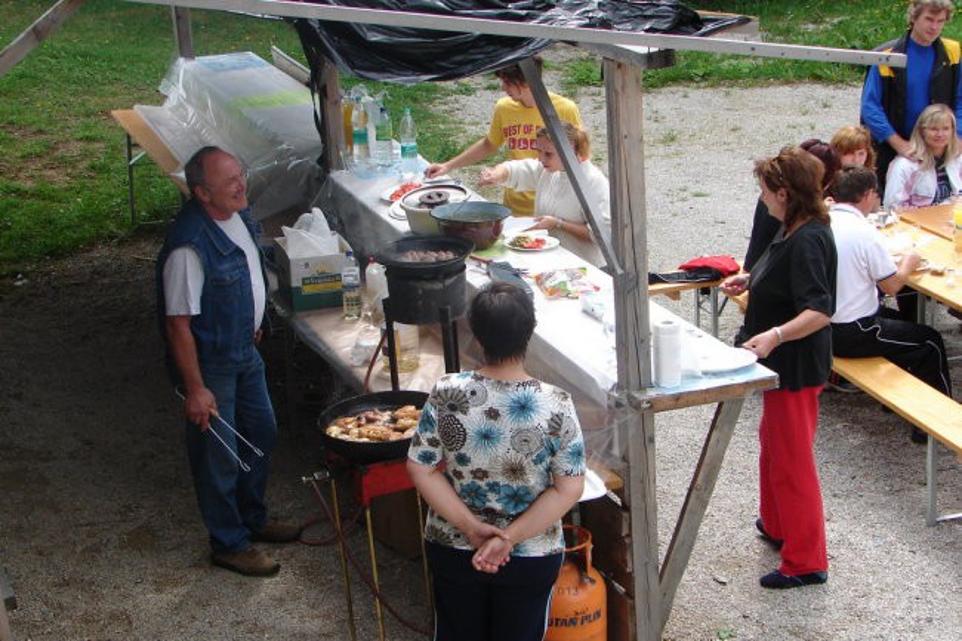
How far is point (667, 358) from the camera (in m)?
4.125
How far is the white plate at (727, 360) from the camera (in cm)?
432.0
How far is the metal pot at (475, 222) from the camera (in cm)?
581.8
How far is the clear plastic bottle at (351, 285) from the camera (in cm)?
581.6
